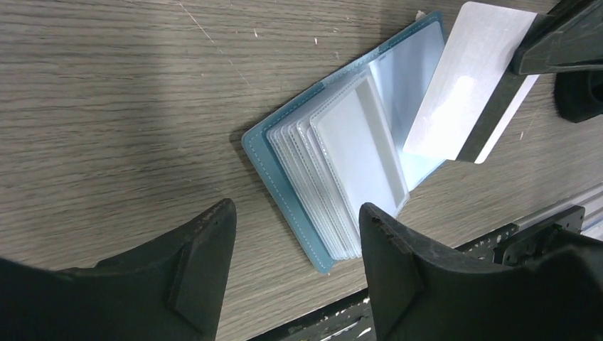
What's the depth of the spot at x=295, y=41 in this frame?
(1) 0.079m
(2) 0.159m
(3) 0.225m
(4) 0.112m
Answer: 2
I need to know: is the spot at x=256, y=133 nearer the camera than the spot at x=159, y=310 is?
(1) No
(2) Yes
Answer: 1
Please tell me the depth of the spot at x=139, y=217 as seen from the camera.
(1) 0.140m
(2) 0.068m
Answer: 1
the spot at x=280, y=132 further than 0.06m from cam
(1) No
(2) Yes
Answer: 2
